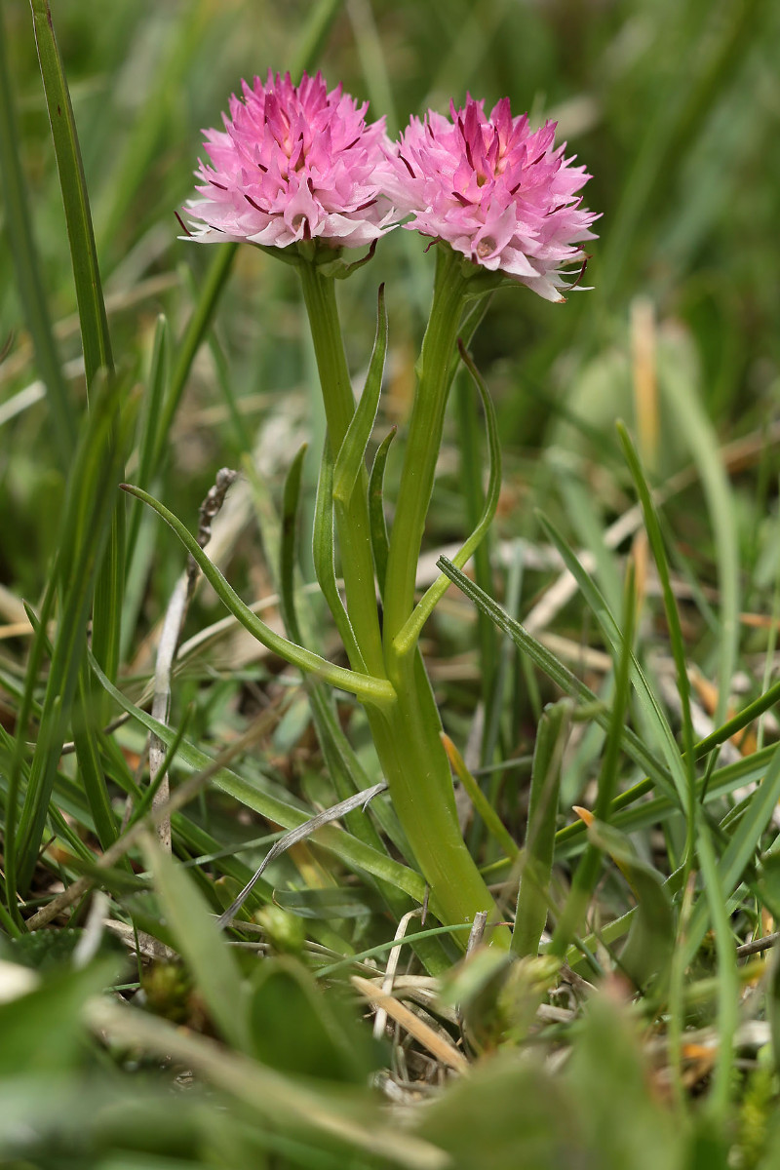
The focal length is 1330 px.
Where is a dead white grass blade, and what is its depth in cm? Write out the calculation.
Pixel: (299, 837)
Edge pixels: (216, 919), (384, 780)
Apparent span = √((384 − 216)² + (919 − 780)²) = 218 px
Physical span ≈ 2.4 cm
Distance from the camera = focal length × physical span ÷ apparent span = 1330 × 2.4 ÷ 218 = 14.6 cm
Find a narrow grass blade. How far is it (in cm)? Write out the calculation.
Pixel: (74, 604)
Edge pixels: (24, 884), (112, 379)
Apparent span = √((112 − 24)² + (884 − 379)²) = 513 px
Physical span ≈ 5.1 cm
Distance from the camera = focal length × physical span ÷ apparent span = 1330 × 5.1 ÷ 513 = 13.2 cm
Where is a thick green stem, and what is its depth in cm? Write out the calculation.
Pixel: (404, 671)
Edge pixels: (315, 268), (441, 918)
Apparent span = √((441 − 315)² + (918 − 268)²) = 662 px
Physical span ≈ 7.4 cm
Distance from the camera = focal length × physical span ÷ apparent span = 1330 × 7.4 ÷ 662 = 14.9 cm
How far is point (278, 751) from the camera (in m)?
0.191
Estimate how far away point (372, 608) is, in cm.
14.8
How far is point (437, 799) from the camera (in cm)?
15.0
